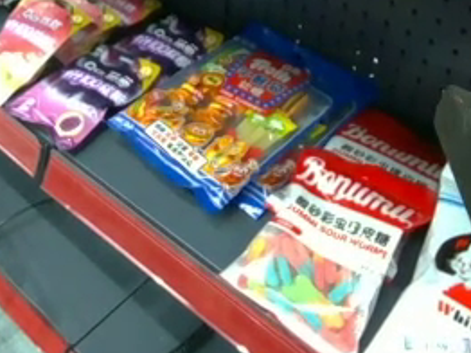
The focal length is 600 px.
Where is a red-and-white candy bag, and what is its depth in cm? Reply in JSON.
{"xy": [313, 263], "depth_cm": 50.5}
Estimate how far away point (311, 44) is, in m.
0.698
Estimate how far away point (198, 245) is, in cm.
54.3
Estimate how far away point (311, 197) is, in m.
0.535
